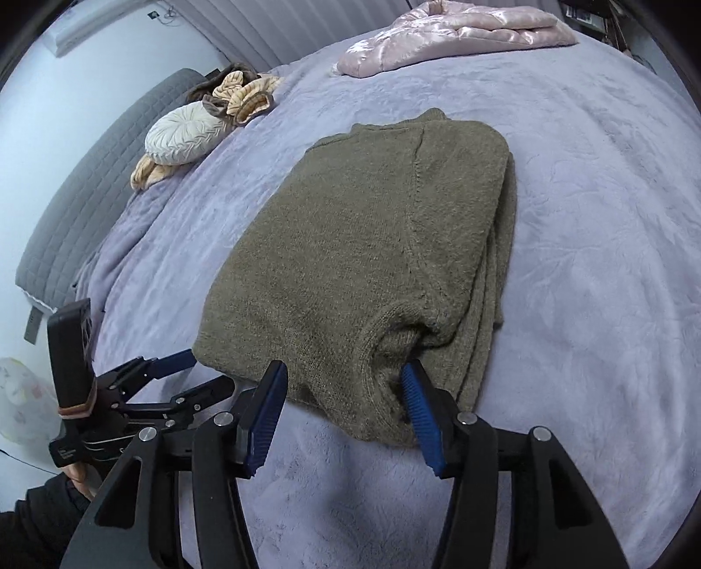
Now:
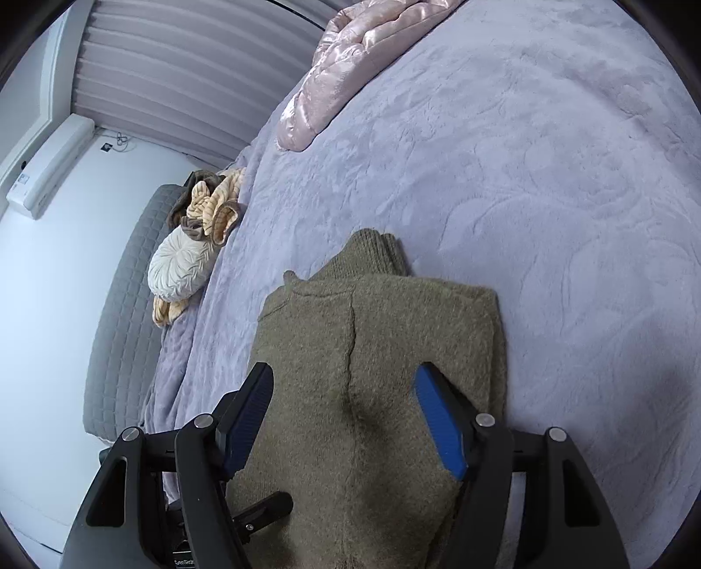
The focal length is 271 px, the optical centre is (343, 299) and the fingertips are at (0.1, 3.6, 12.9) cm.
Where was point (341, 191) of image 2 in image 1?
[412, 100]
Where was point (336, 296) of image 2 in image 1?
[412, 127]
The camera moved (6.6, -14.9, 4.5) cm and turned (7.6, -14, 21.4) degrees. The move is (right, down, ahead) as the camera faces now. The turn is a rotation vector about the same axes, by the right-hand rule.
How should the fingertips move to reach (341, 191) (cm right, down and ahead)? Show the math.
Same point in image 1: (412, 100)
Lens distortion: too large to triangulate
Depth: about 24.7 cm
Right of the camera: about -0.2 cm
Down from the camera: about -10.5 cm
From the fingertips = (right, down, depth) - fingertips = (-0.2, -10.5, 24.7) - (0.1, 3.6, 12.9) = (-0.3, -14.1, 11.8) cm
Would closing now pinch that exact spot? no
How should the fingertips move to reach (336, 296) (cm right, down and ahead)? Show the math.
Same point in image 1: (412, 127)
Lens distortion: too large to triangulate
Depth: about 16.4 cm
Right of the camera = (x - centre x) * depth / focal length = (336 - 343) * 16.4 / 271 = -0.4 cm
Down from the camera = (y - centre y) * depth / focal length = (296 - 299) * 16.4 / 271 = -0.2 cm
From the fingertips = (right, down, depth) - fingertips = (-0.4, -0.2, 16.4) - (0.1, 3.6, 12.9) = (-0.5, -3.8, 3.5) cm
Would closing now pinch that exact spot? no
